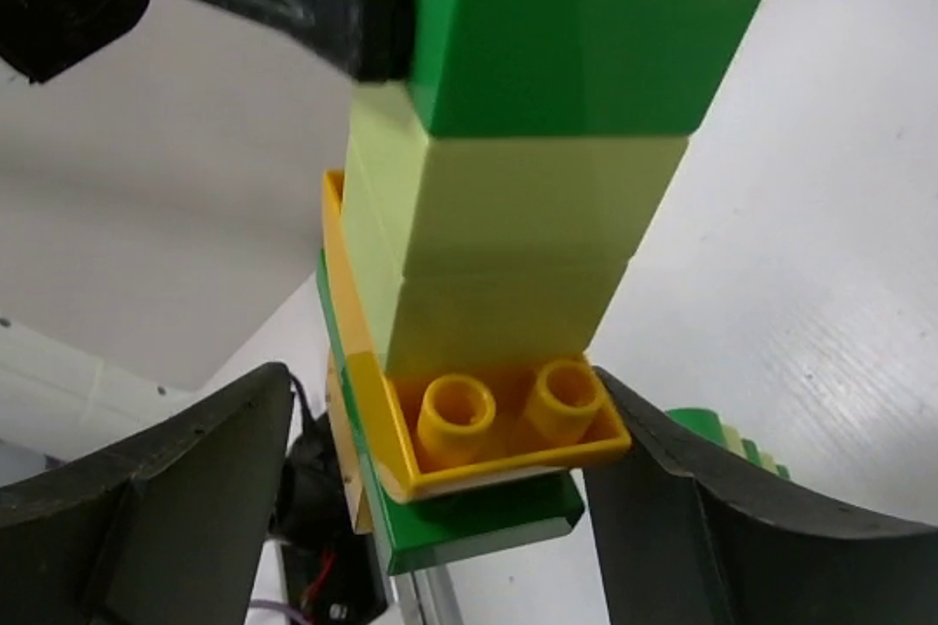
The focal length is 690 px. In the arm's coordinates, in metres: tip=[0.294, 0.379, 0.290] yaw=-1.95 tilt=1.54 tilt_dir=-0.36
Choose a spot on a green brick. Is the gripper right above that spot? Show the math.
Green brick: at (590, 14)
Where the gripper would land: (827, 612)
Gap right in the picture ≈ 0.077 m, ignoring height (the point only appears left of the landing spot because of the viewpoint)
Gap up in the picture ≈ -0.021 m, ignoring height (the point only appears above the landing spot because of the viewpoint)
Picture right, in the arm's axes = (cos(yaw), sin(yaw)) = (cos(-1.95), sin(-1.95)) = (-0.370, -0.929)
Picture up, in the arm's axes = (-sin(yaw), cos(yaw)) = (0.929, -0.370)
Move = gap right · picture right + gap up · picture up = 0.077 · (-0.370, -0.929) + (-0.021) · (0.929, -0.370) = (-0.048, -0.064) m
New position = tip + move = (0.294, 0.379) + (-0.048, -0.064) = (0.246, 0.315) m
Length of the move = √((-0.048)² + (-0.064)²) = 0.080 m
Lined up (within 0.02 m)? 0.080 ≥ 0.02, so no
